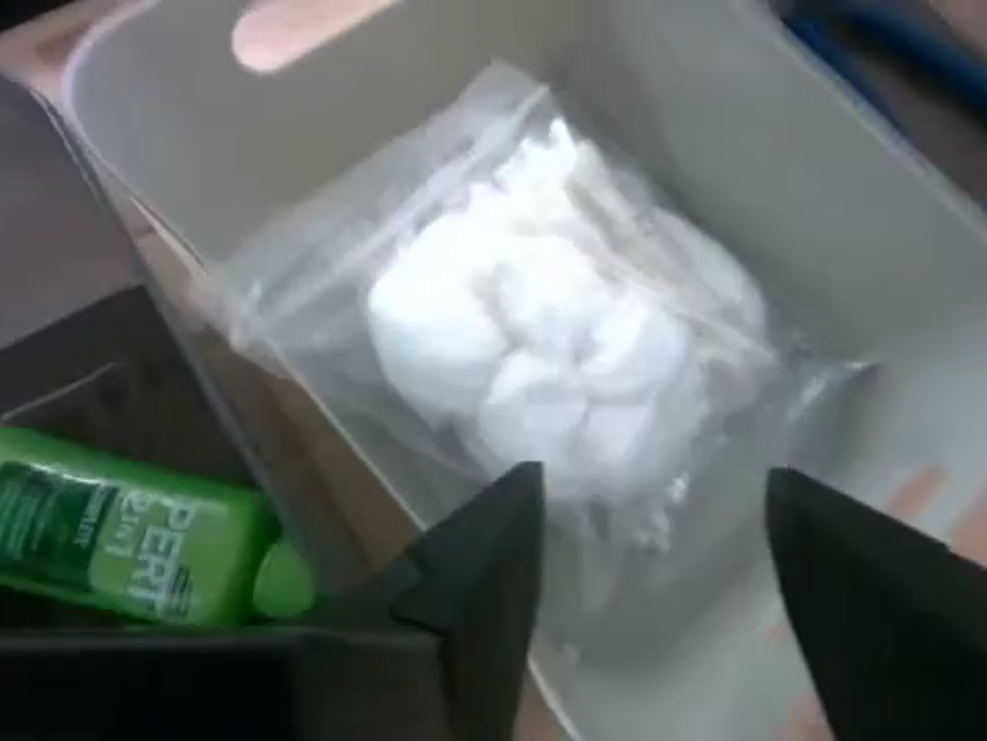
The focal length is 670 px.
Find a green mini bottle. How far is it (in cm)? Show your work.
Pixel: (77, 525)
Endpoints: (104, 608), (139, 464)
Apparent span = sqrt((139 - 104)**2 + (608 - 464)**2) = 148 px
True span ~ 3.4 cm
Distance = focal length * true span / apparent span = 670 * 3.4 / 148 = 15.4 cm
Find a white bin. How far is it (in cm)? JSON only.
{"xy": [216, 136], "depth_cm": 15.6}
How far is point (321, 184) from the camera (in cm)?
19.2
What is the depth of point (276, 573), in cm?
16.2
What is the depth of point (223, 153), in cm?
16.0
